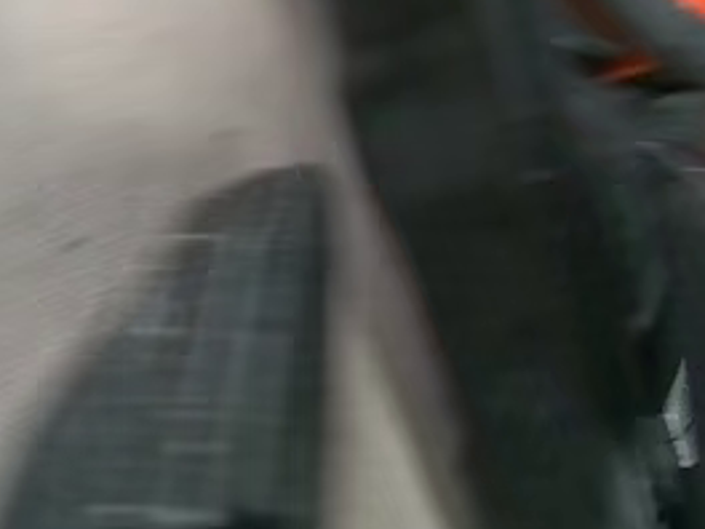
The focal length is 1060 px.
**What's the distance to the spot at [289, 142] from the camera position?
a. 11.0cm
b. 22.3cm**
a

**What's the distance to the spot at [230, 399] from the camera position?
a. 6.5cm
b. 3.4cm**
a

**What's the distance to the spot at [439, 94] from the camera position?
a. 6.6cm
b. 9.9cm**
b

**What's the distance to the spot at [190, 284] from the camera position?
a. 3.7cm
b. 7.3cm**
b

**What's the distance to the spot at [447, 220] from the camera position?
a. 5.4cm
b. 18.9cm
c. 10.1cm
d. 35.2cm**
c

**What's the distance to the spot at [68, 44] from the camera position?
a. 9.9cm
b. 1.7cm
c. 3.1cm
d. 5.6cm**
a

